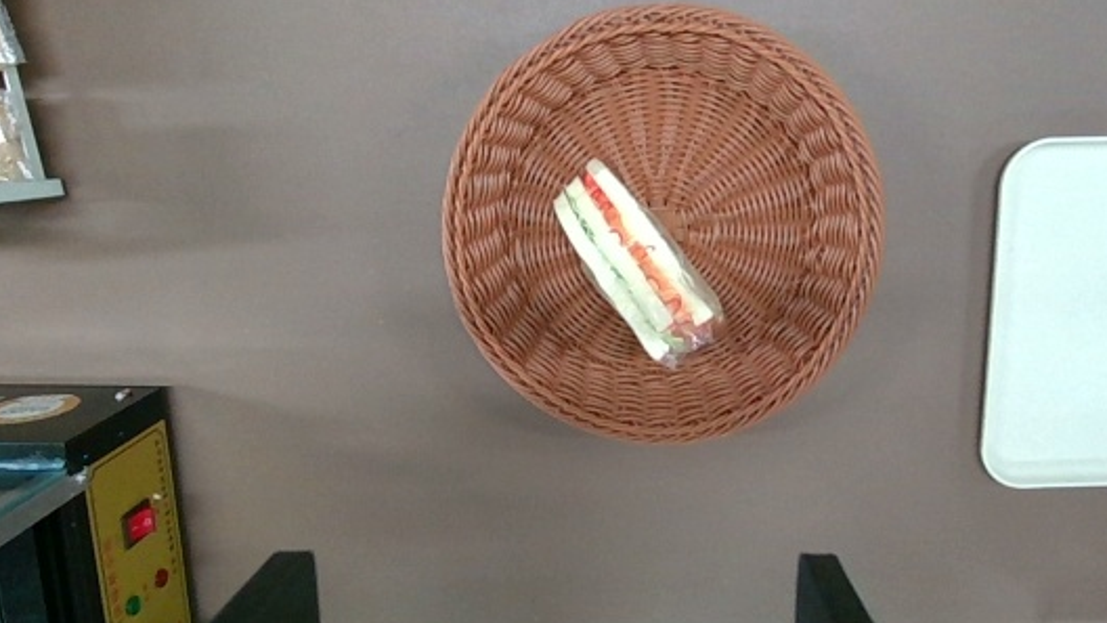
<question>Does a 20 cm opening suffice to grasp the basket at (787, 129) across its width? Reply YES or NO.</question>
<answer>NO</answer>
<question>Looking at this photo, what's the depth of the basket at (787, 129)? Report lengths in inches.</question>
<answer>It's roughly 22.2 in from the lens.</answer>
